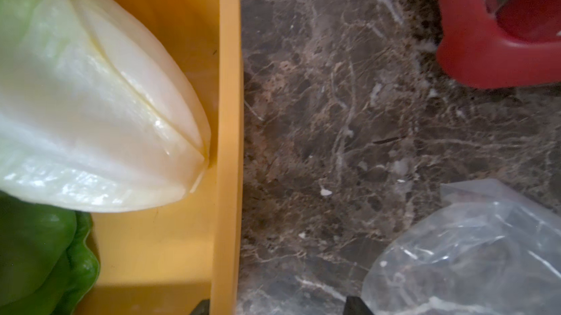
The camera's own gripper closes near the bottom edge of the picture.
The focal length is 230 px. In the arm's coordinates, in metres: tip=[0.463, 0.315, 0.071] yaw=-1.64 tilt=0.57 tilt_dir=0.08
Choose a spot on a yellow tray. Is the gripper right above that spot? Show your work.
Yellow tray: at (168, 249)
Spot straight below the gripper: (290, 272)
Gap right in the image ≈ -0.082 m
Gap up in the image ≈ 0.012 m
Image right, in the arm's axes = (cos(yaw), sin(yaw)) = (cos(-1.64), sin(-1.64)) = (-0.069, -0.998)
Image up, in the arm's axes = (-sin(yaw), cos(yaw)) = (0.998, -0.069)
Move = gap right · image right + gap up · image up = -0.082 · (-0.069, -0.998) + 0.012 · (0.998, -0.069) = (0.018, 0.081) m
Target = tip + move = (0.463, 0.315) + (0.018, 0.081) = (0.481, 0.396) m
Distance to move = √(0.018² + 0.081²) = 0.083 m
Lined up (within 0.02 m)? 0.083 ≥ 0.02, so no
